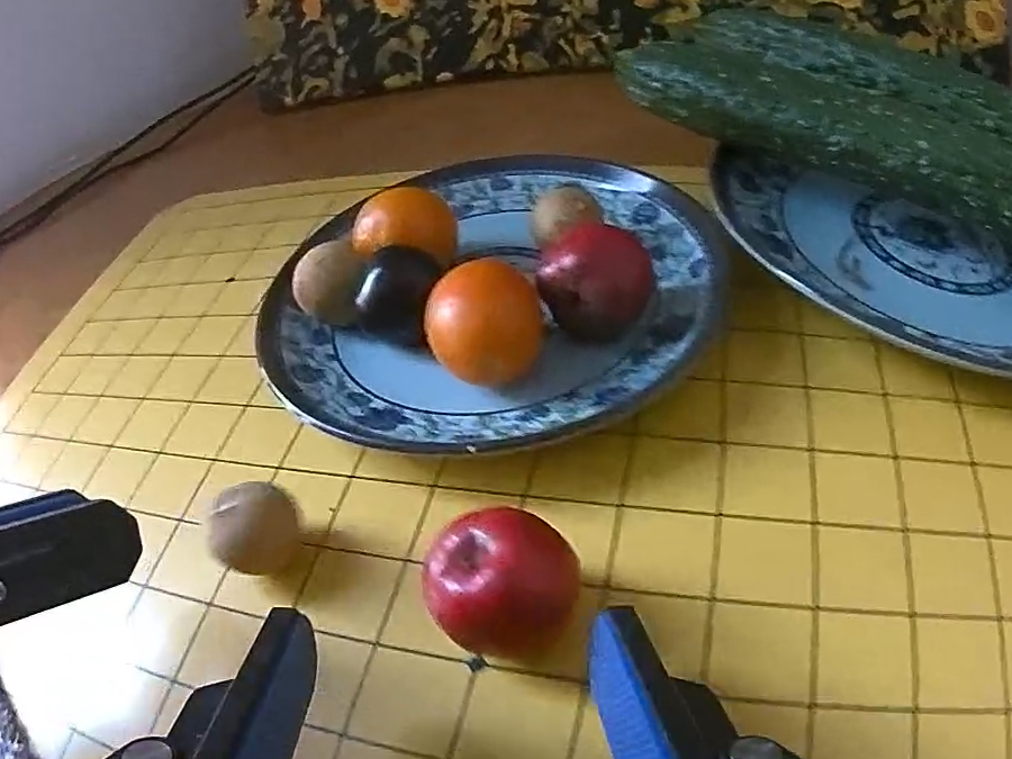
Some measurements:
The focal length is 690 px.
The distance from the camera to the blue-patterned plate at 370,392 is 19.6 cm.
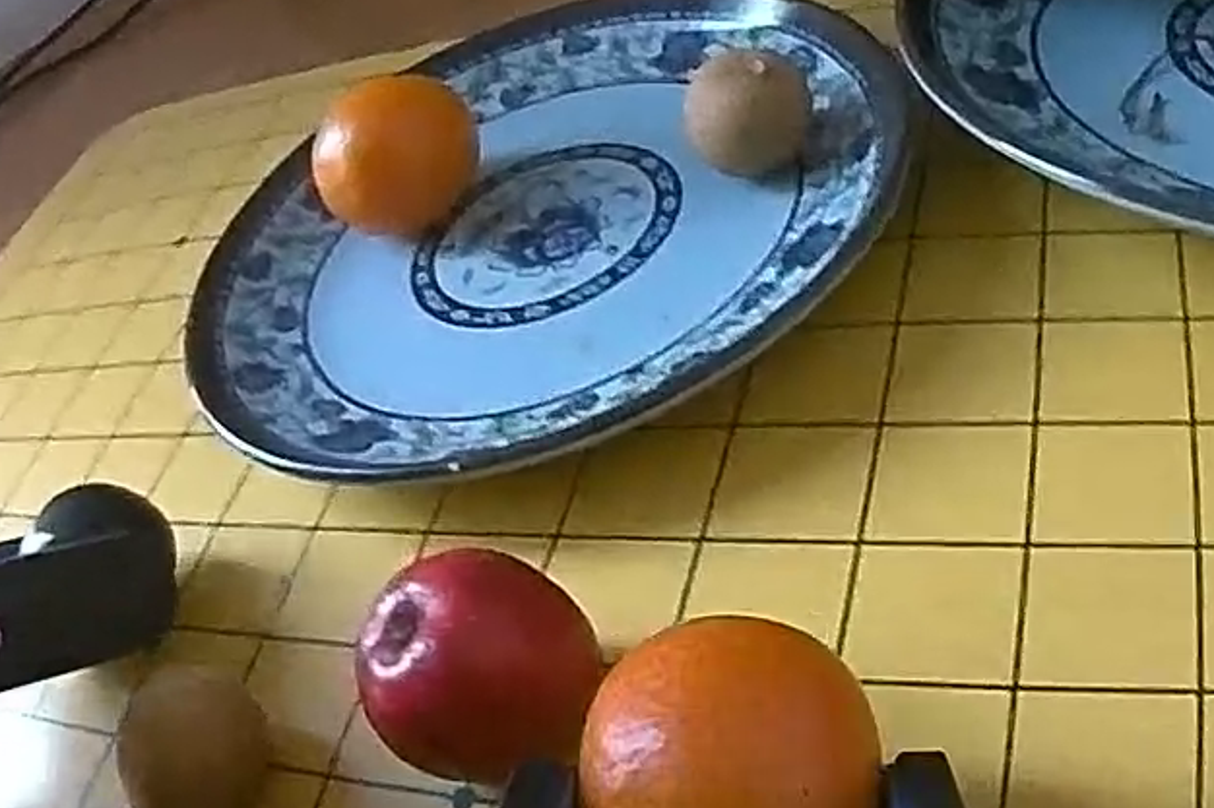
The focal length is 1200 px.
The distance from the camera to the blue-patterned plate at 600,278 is 21.4 cm.
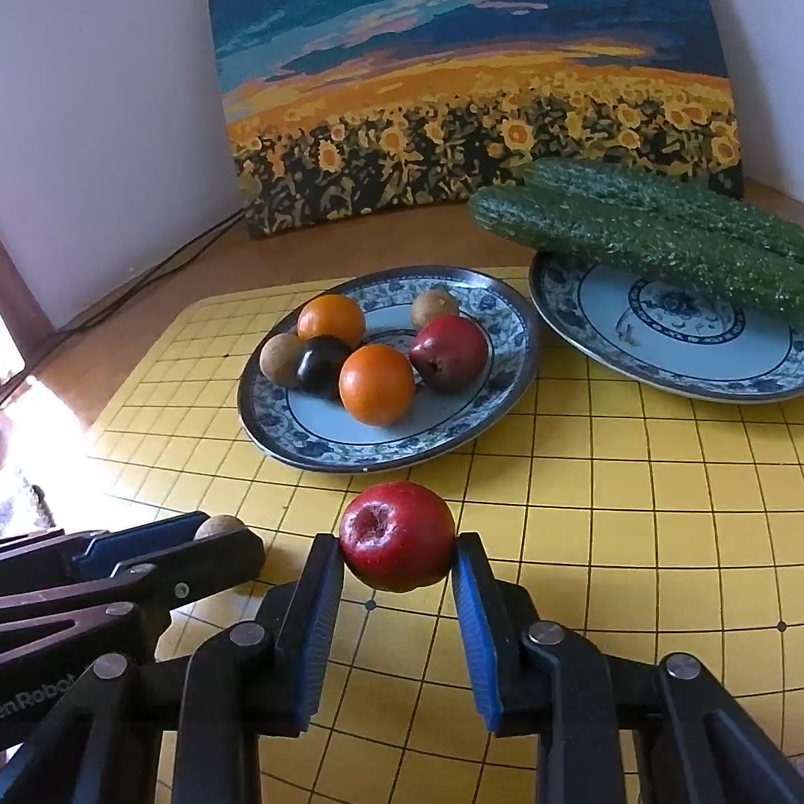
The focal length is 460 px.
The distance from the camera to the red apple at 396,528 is 10.8 cm.
